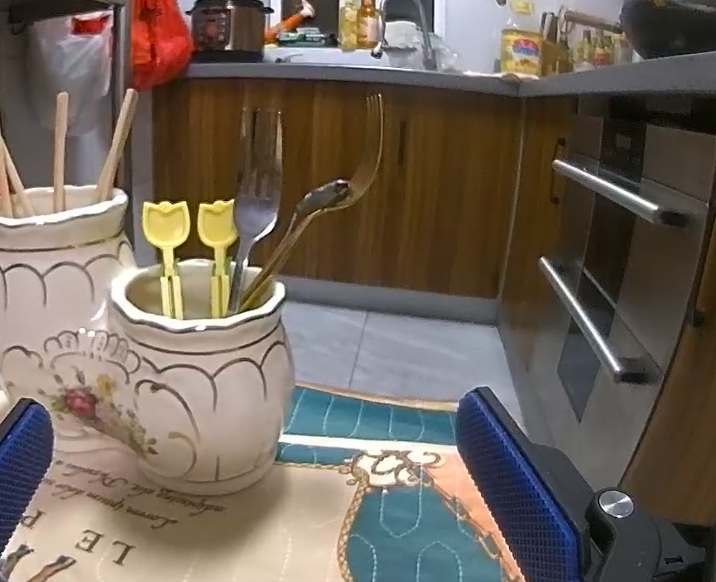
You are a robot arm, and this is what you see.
<question>how far away is the yellow picks at (216, 224) from the spoon at (321, 198)</question>
<answer>6.1 cm</answer>
<question>the depth at the spoon at (321, 198)?</question>
<answer>23.6 cm</answer>
<question>How far away from the viewer does the surface at (490, 134) sit?</question>
<answer>146.7 cm</answer>
<question>What's the straight distance from the surface at (484, 256) over to the surface at (269, 381)?</question>
<answer>146.3 cm</answer>
<question>By how much does the camera's distance to the surface at (646, 19) exceed its distance to the yellow picks at (216, 224)?</question>
<answer>56.4 cm</answer>
<question>How far does the camera sit from the surface at (484, 256)?</question>
<answer>160.5 cm</answer>
